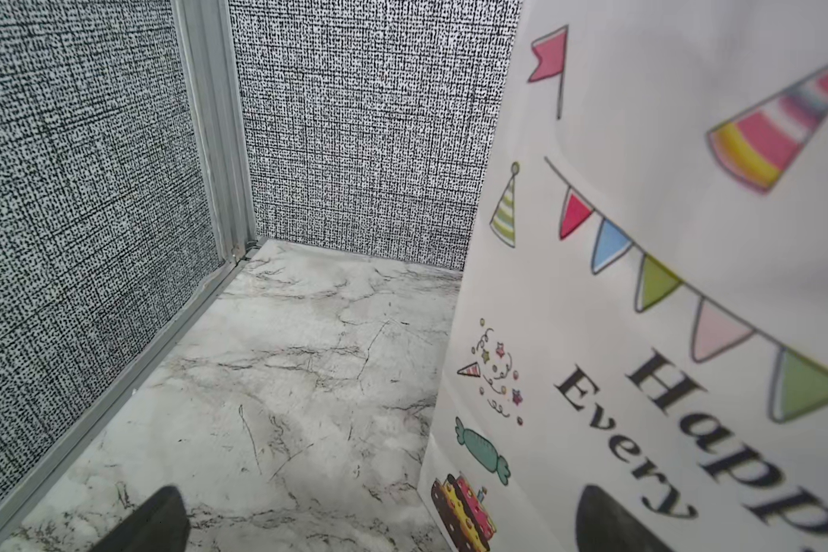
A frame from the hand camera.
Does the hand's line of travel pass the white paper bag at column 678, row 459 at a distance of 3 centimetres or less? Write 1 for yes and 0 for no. 0
